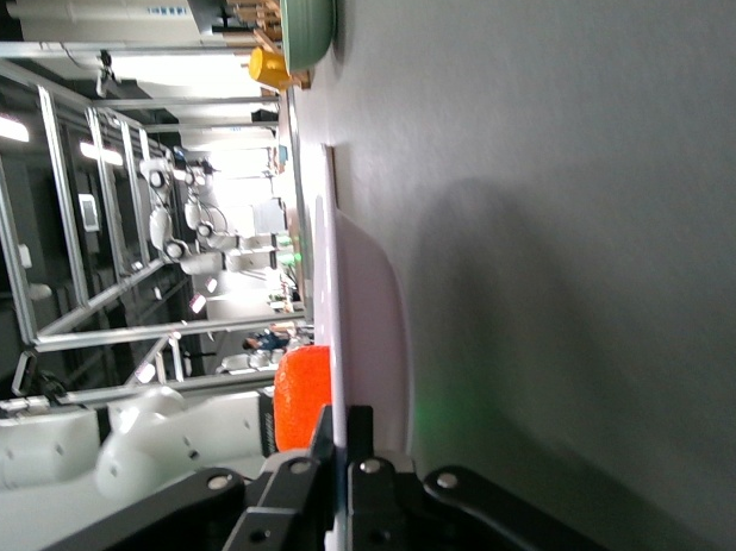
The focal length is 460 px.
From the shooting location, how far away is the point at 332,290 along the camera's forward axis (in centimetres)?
16.3

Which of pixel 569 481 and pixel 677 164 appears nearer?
pixel 677 164

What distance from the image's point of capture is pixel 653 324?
107 millimetres

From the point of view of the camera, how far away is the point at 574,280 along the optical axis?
0.135 metres

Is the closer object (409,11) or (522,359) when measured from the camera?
(522,359)

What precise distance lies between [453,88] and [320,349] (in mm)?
140

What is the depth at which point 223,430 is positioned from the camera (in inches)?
29.93

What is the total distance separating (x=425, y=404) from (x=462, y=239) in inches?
4.98

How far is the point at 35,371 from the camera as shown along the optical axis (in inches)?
51.21

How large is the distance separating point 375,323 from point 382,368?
0.017 meters

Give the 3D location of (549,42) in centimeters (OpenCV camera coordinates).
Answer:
(5.4, -6.9, 13.6)

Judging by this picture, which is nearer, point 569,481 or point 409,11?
point 569,481

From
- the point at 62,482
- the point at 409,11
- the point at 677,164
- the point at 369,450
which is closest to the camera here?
the point at 677,164

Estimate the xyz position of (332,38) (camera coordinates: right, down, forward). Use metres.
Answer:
(-0.042, -0.281, 0.544)

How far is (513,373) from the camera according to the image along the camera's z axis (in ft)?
0.572

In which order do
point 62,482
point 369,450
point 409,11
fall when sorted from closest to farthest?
1. point 369,450
2. point 409,11
3. point 62,482

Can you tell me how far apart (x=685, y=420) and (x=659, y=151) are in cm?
5.9

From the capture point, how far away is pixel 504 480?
7.44 inches

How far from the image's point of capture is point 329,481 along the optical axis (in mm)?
129

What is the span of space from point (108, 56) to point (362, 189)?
6.119ft

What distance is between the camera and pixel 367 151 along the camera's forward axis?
410 millimetres

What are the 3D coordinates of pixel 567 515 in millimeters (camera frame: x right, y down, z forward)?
(64, 77, 147)

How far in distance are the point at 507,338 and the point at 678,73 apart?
107 mm
